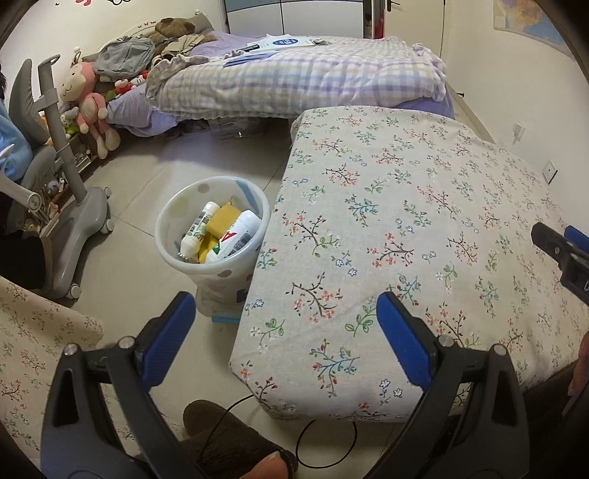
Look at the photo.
From where the picture was taken, the spot at 291,306 is about 22.2 cm away.
From where the picture was taken, the floral cushion at 398,228 is about 26.5 cm away.
From where the picture was taken, the bed at 295,81 is about 56.4 cm away.
From where the picture was taken, the spot at 372,136 is about 40.3 cm away.
